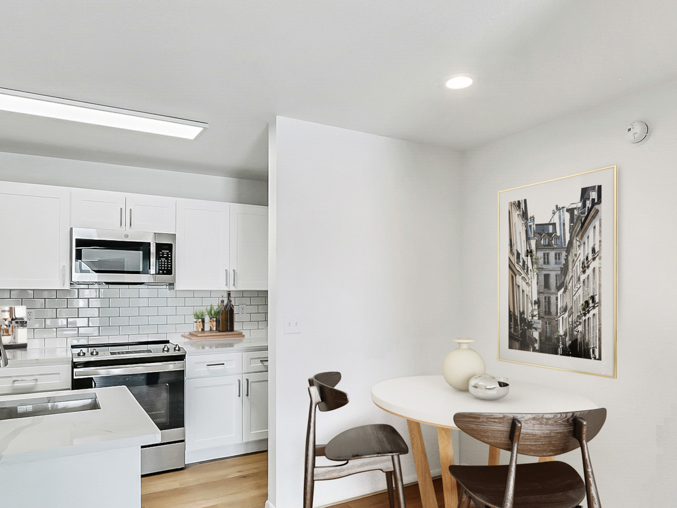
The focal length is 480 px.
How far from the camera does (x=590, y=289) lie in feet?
9.12

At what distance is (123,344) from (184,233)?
3.42 ft

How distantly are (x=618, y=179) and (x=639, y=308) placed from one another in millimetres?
707

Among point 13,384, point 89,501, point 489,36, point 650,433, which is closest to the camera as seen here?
point 89,501

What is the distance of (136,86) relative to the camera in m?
2.53

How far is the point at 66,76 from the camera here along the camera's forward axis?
240 centimetres

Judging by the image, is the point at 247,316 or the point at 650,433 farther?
the point at 247,316

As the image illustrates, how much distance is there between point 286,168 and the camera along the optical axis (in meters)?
3.00

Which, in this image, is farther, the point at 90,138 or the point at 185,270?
the point at 185,270

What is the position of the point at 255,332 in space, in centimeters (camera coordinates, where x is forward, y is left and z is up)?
(468, 82, -78)

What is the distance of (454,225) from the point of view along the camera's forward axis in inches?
145

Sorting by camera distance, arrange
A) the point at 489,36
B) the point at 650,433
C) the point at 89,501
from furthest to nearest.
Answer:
the point at 650,433 > the point at 489,36 > the point at 89,501

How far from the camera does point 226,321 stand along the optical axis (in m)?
4.47

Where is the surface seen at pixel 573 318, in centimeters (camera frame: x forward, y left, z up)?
(287, -141, -39)

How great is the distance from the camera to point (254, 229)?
438 cm

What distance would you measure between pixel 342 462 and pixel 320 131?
2.01 metres

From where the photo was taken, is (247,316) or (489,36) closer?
(489,36)

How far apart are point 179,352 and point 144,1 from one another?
2550mm

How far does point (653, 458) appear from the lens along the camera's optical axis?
2.43 meters

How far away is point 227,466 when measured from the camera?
3.63 metres

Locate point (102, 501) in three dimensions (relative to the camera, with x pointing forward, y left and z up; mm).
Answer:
(1468, 746, -783)

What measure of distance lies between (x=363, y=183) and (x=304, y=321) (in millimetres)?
1022

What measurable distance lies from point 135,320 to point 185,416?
1.05 meters
